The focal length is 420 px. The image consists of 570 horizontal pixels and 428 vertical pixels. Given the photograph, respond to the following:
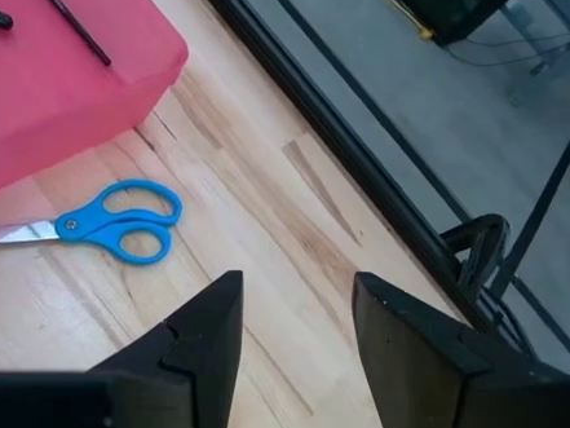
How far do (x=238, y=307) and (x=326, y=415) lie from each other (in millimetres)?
220

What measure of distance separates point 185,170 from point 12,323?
5.77 inches

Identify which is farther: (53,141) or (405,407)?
(53,141)

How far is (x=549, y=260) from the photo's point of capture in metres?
2.213

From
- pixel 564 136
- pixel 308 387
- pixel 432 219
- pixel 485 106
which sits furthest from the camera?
pixel 564 136

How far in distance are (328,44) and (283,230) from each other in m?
1.944

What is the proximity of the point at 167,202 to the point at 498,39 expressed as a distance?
342.1 cm

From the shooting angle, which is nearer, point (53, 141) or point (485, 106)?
point (53, 141)

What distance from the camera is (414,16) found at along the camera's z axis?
2.559 metres

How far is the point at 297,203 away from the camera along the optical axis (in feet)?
1.125

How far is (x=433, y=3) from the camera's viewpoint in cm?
247.5

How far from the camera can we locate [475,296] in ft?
1.225

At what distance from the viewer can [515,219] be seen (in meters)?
2.215

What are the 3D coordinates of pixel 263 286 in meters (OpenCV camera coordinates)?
(-0.016, 0.051, 0.295)

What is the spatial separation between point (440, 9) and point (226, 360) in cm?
282.5

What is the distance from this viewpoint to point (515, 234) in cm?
214.9

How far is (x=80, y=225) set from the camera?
24.4cm

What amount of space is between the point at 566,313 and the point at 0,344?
8.001ft

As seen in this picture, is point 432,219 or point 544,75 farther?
point 544,75

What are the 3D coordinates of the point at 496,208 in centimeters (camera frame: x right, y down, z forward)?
(106.5, -2.5, 217.5)

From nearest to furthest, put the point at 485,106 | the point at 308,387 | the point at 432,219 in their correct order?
the point at 308,387, the point at 432,219, the point at 485,106

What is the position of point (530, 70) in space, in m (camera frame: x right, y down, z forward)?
(1.755, -1.028, 3.102)

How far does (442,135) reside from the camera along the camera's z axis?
2214 mm
